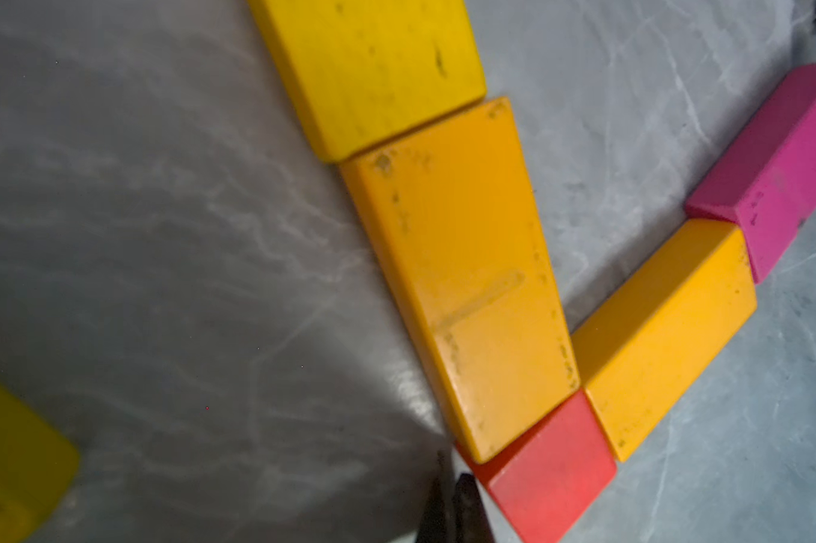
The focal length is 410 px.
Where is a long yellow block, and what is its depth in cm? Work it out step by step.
Location: (652, 337)
Endpoints: (593, 404), (741, 232)
Size in pixels = √((741 − 593)² + (404 − 232)²) = 227 px
Physical size ≈ 6.1 cm
Distance from the camera = focal length × physical size ÷ size in pixels = 410 × 6.1 ÷ 227 = 11.0 cm
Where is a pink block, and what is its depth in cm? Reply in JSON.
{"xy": [772, 177], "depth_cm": 11.2}
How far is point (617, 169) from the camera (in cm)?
10.4
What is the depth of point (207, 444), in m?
0.073
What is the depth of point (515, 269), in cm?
7.9
